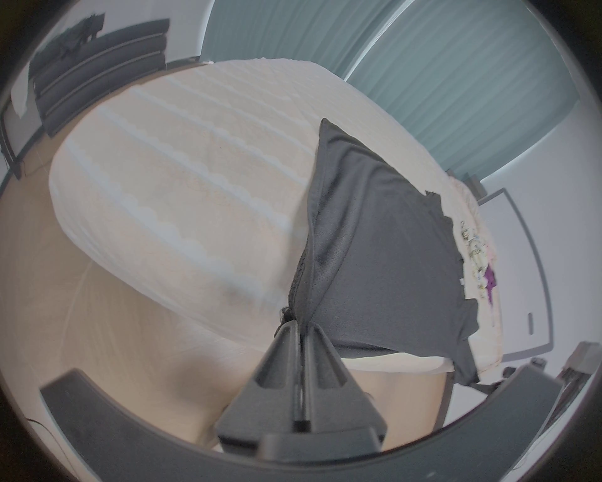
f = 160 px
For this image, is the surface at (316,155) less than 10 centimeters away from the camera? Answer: no
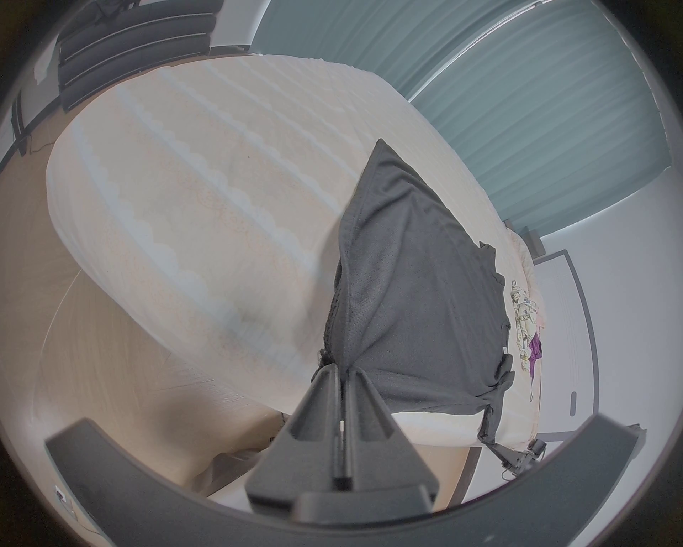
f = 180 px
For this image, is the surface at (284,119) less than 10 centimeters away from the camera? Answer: no
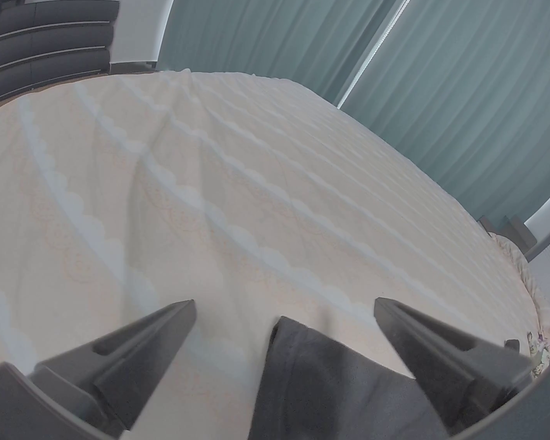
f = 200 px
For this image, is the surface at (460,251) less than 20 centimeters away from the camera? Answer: no
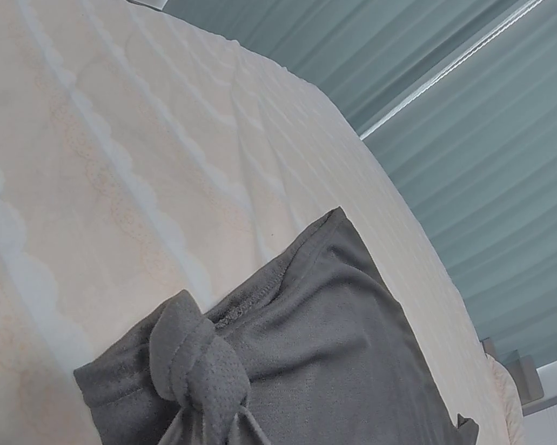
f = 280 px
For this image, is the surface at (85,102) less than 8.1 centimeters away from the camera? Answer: no
